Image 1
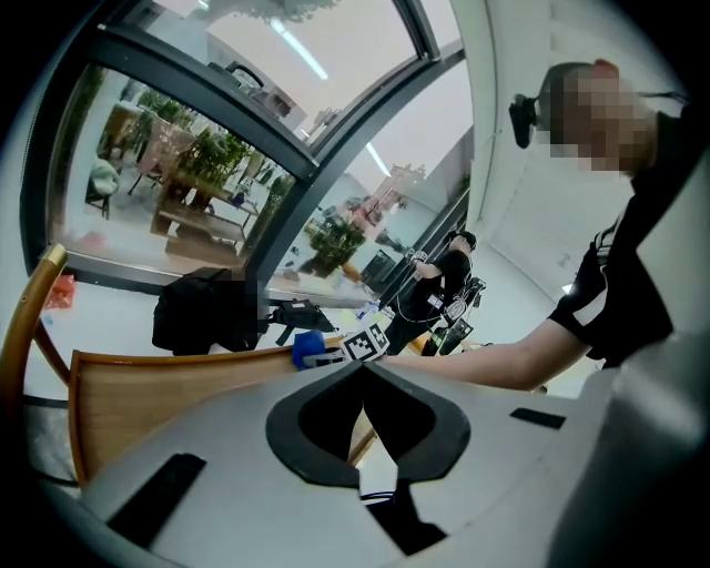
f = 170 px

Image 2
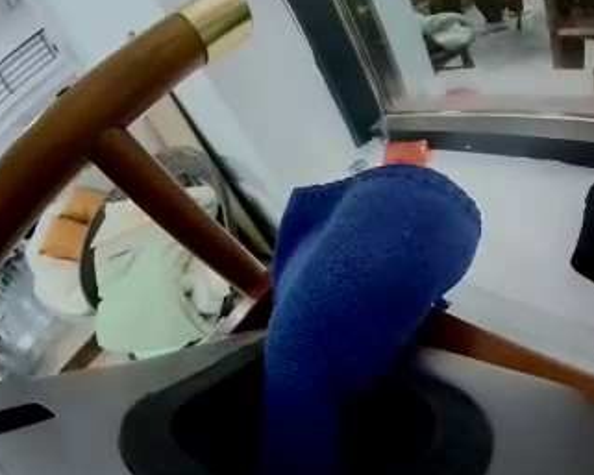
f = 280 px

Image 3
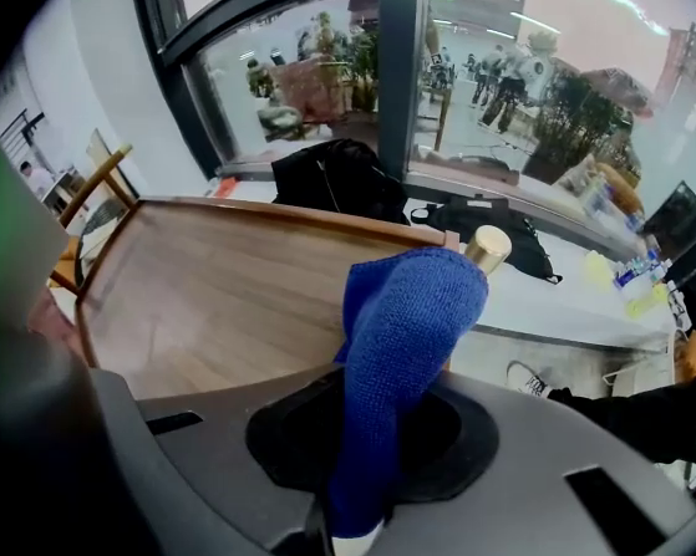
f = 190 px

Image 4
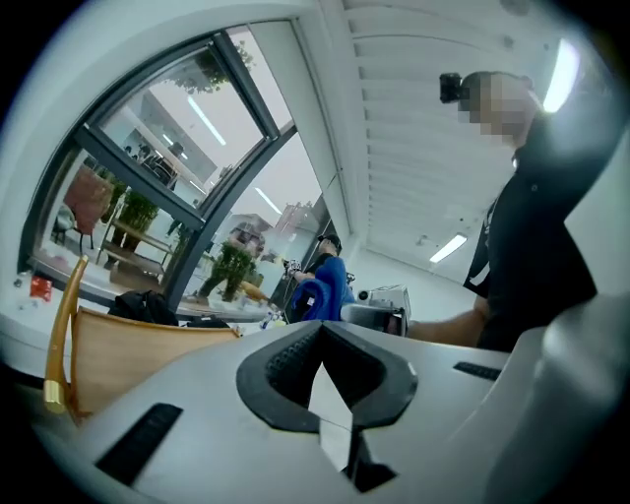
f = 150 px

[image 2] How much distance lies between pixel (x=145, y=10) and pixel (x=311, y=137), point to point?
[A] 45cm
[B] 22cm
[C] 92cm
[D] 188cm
A
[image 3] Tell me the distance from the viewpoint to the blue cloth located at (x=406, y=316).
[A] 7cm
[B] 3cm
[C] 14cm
A
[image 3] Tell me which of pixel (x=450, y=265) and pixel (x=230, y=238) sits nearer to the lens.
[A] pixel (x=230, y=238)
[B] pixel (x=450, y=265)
B
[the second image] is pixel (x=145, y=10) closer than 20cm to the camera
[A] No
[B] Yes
A
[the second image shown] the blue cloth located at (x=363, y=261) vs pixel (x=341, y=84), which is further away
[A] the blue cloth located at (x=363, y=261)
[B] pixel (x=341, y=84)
B
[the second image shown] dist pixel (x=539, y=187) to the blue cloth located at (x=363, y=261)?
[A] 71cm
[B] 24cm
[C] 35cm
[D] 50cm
D
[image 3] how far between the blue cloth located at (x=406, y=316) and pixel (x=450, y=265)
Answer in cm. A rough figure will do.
3cm
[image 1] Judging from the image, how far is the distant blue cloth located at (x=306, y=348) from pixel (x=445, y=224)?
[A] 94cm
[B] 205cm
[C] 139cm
B
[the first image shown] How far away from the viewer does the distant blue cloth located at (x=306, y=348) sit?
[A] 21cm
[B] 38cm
B
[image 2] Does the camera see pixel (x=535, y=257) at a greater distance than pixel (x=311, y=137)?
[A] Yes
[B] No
B
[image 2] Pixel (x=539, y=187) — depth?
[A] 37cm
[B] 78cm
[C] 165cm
A
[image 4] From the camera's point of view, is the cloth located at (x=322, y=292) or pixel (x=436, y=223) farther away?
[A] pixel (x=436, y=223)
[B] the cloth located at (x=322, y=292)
A
